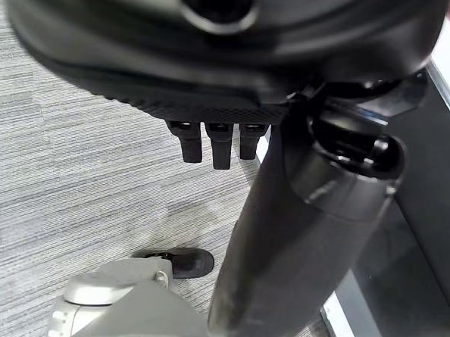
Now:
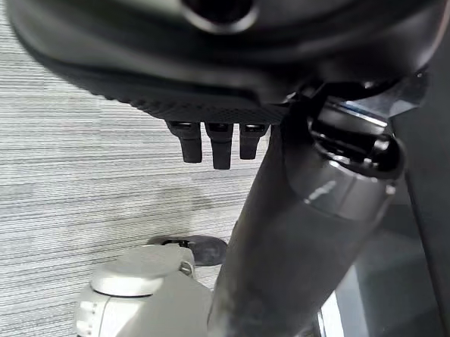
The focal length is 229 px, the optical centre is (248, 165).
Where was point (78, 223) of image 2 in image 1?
[57, 257]
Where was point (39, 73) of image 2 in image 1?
out of view
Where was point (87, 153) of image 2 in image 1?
[49, 187]
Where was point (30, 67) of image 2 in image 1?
out of view
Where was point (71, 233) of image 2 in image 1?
[53, 269]
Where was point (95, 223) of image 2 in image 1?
[74, 253]
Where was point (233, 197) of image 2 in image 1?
[209, 193]
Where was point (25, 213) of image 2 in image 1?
[2, 261]
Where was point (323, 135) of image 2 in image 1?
on the gripper
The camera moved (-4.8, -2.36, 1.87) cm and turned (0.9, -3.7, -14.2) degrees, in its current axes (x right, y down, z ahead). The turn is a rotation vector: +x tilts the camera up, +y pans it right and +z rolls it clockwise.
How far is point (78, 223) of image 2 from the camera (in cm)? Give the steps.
In image 1: (57, 257)
Lens distortion: small
Without the rotation = (57, 257) rotated by (-0.9, 3.7, 14.2) degrees = (64, 211)
Parallax in x = 64 - 78 = -14 px
Pixels from centre = 64 - 248 = -184 px
Depth = (focal length · move right - pixels from centre · move ahead) / parallax = (229 · (-4.8) - (-184) · 1.87) / (-14) = (-1099.2 - (-344.08)) / (-14) = -755.12 / (-14) = 53.9 cm
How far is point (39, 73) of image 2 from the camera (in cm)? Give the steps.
In image 1: out of view, so can't triangulate
Estimated depth ≈ 56.3 cm
